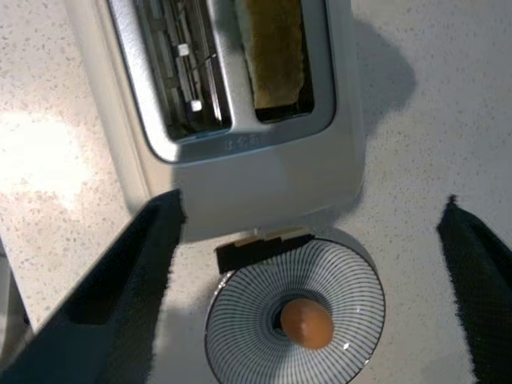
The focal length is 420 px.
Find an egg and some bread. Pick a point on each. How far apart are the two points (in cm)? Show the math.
Egg: pixel (306, 320), depth ≈ 37.4 cm
Bread: pixel (266, 58), depth ≈ 17.9 cm
Difference across the image ≈ 15.8 cm
Depth difference = 37.4 - 17.9 = 19.5 cm
Straight-line distance = √(difference across the image² + depth difference²) = √(15.8² + 19.5²) = 25.1 cm
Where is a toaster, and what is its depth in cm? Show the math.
Position in the image: (263, 164)
Opposite edges: (102, 123), (359, 99)
Span in the image = √((359 - 102)² + (123 - 99)²) = 258 px
Real span ≈ 11.7 cm
Distance = focal length × real span / span in the image = 420 × 11.7 / 258 = 19.0 cm
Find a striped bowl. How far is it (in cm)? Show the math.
Position in the image: (278, 375)
Opposite edges: (209, 362), (382, 293)
Span in the image = √((382 - 209)² + (362 - 293)²) = 186 px
Real span ≈ 18.0 cm
Distance = focal length × real span / span in the image = 420 × 18.0 / 186 = 40.6 cm
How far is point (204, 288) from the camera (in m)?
0.39
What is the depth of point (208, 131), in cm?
19.1
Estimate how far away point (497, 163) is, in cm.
43.9
